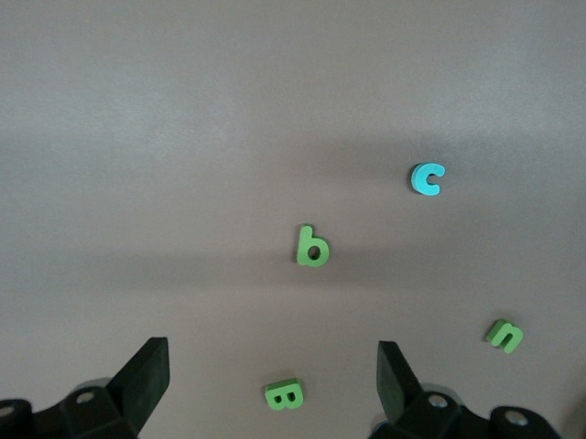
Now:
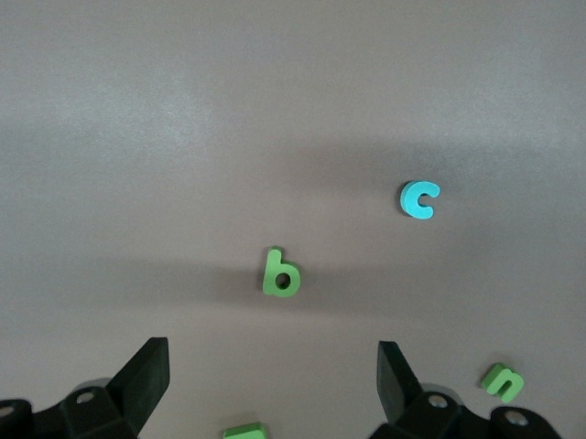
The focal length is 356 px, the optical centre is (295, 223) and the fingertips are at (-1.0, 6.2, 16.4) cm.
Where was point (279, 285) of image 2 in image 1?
[311, 256]
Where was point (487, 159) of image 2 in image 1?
[484, 142]
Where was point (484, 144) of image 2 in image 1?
[482, 130]
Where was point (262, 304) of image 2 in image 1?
[295, 273]
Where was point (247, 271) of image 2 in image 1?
[282, 246]
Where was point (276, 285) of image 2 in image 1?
[308, 257]
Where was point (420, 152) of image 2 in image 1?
[427, 138]
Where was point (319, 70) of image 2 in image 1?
[339, 73]
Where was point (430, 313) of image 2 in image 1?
[440, 277]
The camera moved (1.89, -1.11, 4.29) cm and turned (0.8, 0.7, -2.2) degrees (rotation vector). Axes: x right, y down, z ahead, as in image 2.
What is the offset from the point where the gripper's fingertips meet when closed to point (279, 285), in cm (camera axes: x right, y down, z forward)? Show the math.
Same point in image 1: (311, 256)
Lens distortion: small
Corrected for the turn = (311, 256) rotated by (-0.8, -0.7, 2.2) degrees = (305, 262)
Shift in x = 305 - 279 = 26 px
Pixels from centre = 305 - 295 = 10 px
Depth = (focal length * move right - pixels from centre * move ahead) / shift = (356 * 1.89 - 10 * 4.29) / 26 = (672.84 - 42.9) / 26 = 629.94 / 26 = 24.2 cm
Right of the camera = (x - centre x) * depth / focal length = (279 - 295) * 24.2 / 356 = -1.1 cm
Down from the camera = (y - centre y) * depth / focal length = (285 - 223) * 24.2 / 356 = 4.2 cm
From the fingertips = (right, down, depth) - fingertips = (-1.1, 4.2, 24.2) - (-1.0, 6.2, 16.4) = (-0.1, -2.0, 7.8) cm
Between the fingers? no
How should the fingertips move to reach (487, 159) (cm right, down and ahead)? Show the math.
Same point in image 1: (484, 142)
Lens distortion: small
Corrected for the turn = (484, 142) rotated by (-0.8, -0.7, 2.2) degrees = (481, 155)
Shift in x = 481 - 487 = -6 px, too small to triangulate
Depth ≈ 23.6 cm
Right of the camera = (x - centre x) * depth / focal length = (487 - 295) * 23.6 / 356 = 12.7 cm
Down from the camera = (y - centre y) * depth / focal length = (159 - 223) * 23.6 / 356 = -4.2 cm
From the fingertips = (right, down, depth) - fingertips = (12.7, -4.2, 23.6) - (-1.0, 6.2, 16.4) = (13.7, -10.4, 7.2) cm
Between the fingers? no
